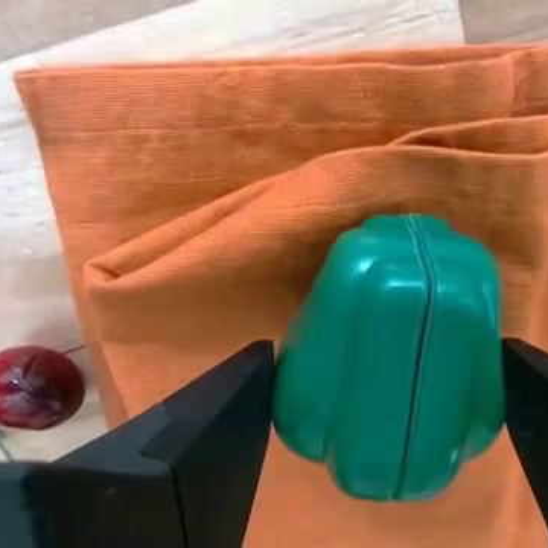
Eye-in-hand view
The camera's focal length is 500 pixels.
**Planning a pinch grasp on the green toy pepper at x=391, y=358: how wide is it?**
0.041 m

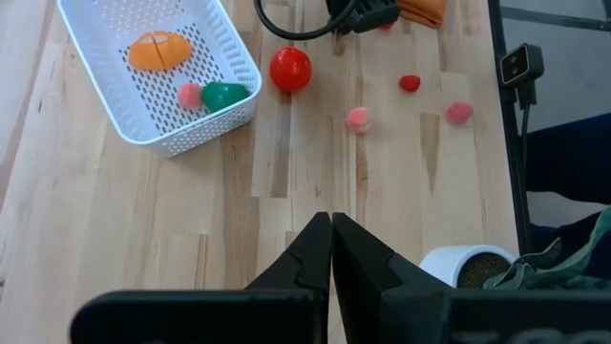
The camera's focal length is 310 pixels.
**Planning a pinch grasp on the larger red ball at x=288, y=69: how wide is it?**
0.053 m

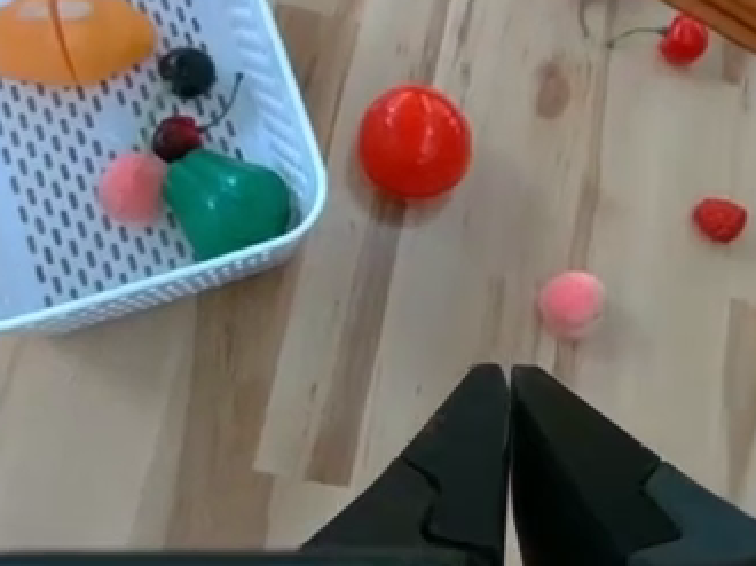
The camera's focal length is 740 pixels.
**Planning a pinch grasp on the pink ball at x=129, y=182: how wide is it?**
0.026 m

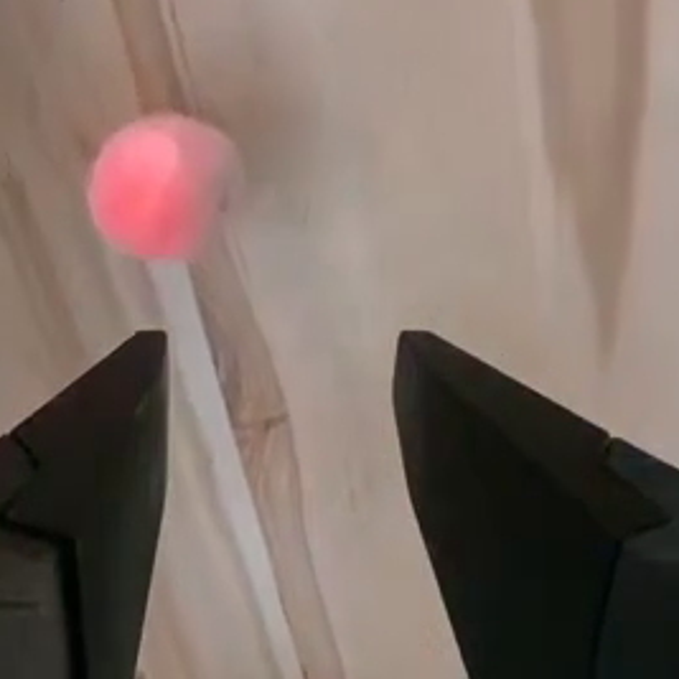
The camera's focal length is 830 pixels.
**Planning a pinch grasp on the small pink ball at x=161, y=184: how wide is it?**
0.029 m

